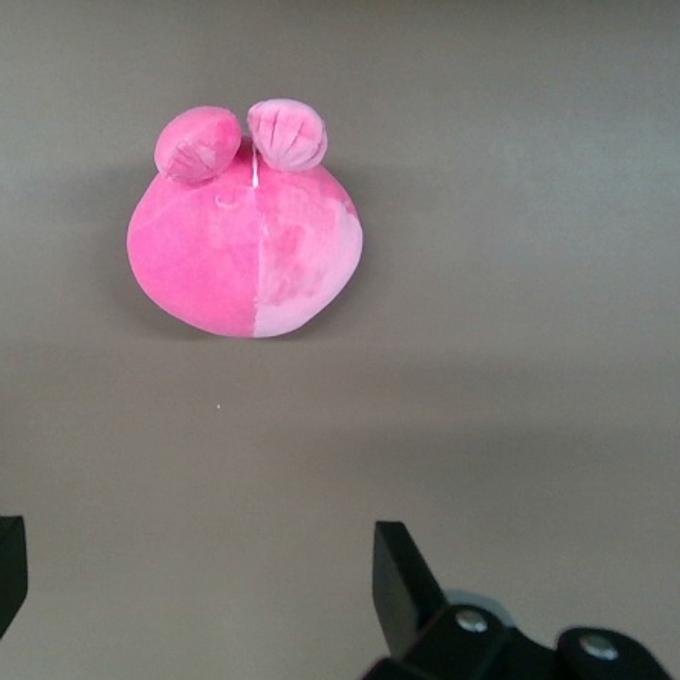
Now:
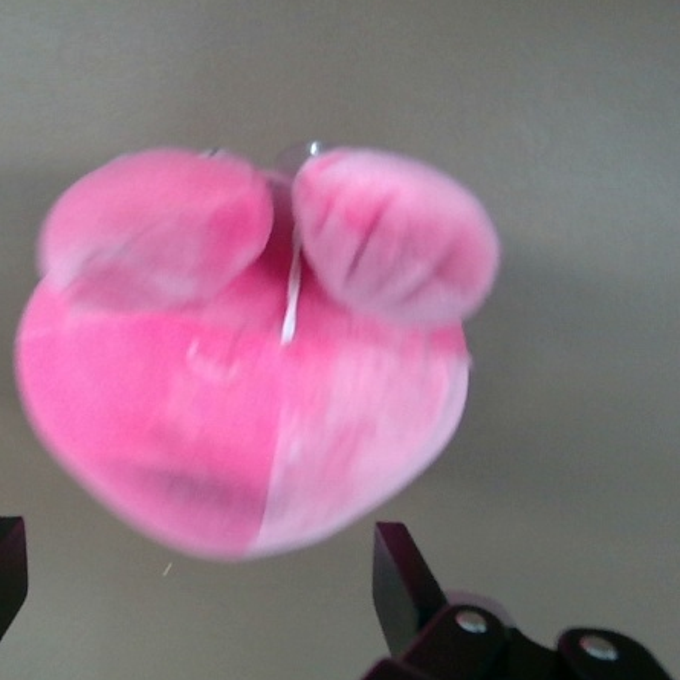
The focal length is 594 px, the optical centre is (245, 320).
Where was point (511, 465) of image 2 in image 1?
[417, 306]
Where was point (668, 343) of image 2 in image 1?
[492, 217]
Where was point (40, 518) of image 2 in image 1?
[136, 381]
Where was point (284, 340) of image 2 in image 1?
[254, 186]
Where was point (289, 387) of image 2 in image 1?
[260, 206]
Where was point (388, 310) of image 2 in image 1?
[289, 156]
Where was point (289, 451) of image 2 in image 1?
[265, 237]
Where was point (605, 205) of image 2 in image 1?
[435, 143]
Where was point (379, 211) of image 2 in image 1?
[276, 115]
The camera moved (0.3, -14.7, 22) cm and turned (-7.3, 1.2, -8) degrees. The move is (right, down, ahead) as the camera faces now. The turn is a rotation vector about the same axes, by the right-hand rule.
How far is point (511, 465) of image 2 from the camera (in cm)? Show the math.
Match in image 1: (417, 306)
Lens distortion: small
Corrected for the turn = (417, 306) rotated by (7.3, -1.2, 8) degrees = (411, 254)
Shift in y = 254 - 465 = -211 px
Pixels from centre = 254 - 320 = -66 px
Depth = (focal length × move down - pixels from centre × move ahead) / shift = (594 × (-14.7) - (-66) × 22) / (-211) = (-8731.8 - (-1452)) / (-211) = -7279.8 / (-211) = 34.5 cm
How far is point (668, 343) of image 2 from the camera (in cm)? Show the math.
Match in image 1: (492, 217)
Lens distortion: small
Corrected for the turn = (492, 217) rotated by (7.3, -1.2, 8) degrees = (501, 174)
Shift in y = 174 - 343 = -169 px
Pixels from centre = 174 - 320 = -146 px
Depth = (focal length × move down - pixels from centre × move ahead) / shift = (594 × (-14.7) - (-146) × 22) / (-169) = (-8731.8 - (-3212)) / (-169) = -5519.8 / (-169) = 32.7 cm
